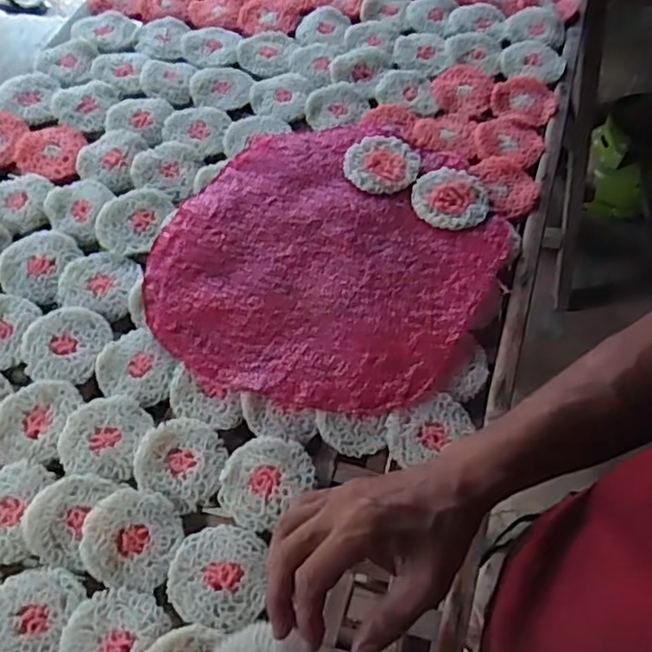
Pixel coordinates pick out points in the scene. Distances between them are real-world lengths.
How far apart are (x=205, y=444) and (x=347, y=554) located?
20.7 centimetres

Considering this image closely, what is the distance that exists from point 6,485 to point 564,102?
69.2cm

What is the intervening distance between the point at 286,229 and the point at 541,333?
3.645ft

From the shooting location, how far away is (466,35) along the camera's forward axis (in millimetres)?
786

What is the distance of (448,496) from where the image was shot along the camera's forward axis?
0.391 m

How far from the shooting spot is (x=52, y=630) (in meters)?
0.472

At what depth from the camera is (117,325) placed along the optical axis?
1.986 feet

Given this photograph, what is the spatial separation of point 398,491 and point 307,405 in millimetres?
173

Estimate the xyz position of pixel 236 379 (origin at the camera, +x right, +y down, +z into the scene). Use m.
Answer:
(-0.078, 0.047, 0.566)

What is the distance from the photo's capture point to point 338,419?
0.550m

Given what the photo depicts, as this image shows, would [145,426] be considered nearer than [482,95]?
Yes

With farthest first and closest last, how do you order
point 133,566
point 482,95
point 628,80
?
point 628,80, point 482,95, point 133,566

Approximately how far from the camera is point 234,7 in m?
0.827

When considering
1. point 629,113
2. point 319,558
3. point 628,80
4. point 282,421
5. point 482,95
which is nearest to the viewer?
point 319,558

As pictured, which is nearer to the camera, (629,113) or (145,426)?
(145,426)

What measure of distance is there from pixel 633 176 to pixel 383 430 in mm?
1284

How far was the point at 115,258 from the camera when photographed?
636 mm

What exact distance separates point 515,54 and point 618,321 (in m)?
1.001

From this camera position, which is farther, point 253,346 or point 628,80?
point 628,80

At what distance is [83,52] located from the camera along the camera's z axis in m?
0.774

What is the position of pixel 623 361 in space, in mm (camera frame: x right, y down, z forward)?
(205, 24, 444)

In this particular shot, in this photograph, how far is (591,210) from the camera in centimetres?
156.3

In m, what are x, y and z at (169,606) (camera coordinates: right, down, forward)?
(-0.117, 0.210, 0.483)
